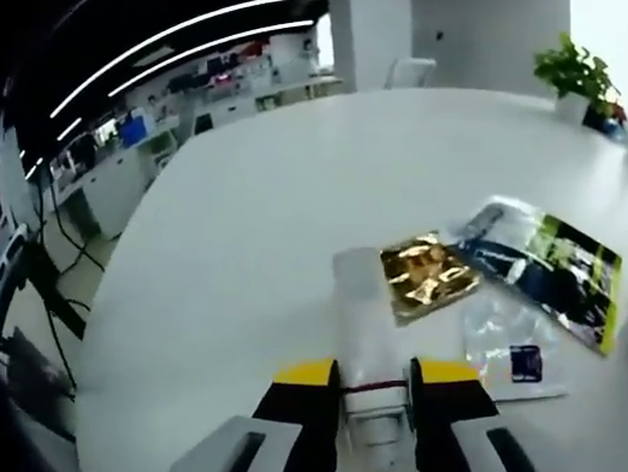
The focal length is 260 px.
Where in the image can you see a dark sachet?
[555, 277]

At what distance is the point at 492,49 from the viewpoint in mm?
1533

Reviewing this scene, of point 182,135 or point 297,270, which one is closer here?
point 297,270

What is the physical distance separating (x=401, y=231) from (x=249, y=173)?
0.808 feet

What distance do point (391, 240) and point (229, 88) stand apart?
413.5 centimetres

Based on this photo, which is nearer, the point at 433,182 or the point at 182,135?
the point at 433,182

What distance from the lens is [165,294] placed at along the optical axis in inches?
7.77

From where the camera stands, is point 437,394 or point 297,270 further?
point 297,270

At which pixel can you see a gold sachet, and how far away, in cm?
(426, 277), 15.3 cm

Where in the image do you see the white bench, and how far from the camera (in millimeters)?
[233, 231], 246 millimeters

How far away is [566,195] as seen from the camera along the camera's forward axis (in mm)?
189

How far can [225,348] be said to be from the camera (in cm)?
14.5

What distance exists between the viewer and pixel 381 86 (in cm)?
228.8

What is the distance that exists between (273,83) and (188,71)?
8.006 feet

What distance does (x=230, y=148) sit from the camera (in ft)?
1.66

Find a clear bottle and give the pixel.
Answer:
[363, 328]

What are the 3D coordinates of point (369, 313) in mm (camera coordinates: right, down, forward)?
(25, 35, 111)

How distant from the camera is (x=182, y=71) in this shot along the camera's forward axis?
3389 millimetres

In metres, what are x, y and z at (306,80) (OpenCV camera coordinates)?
(-0.156, -1.593, 2.280)

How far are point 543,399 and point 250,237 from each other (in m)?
0.25

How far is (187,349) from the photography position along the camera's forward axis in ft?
0.49
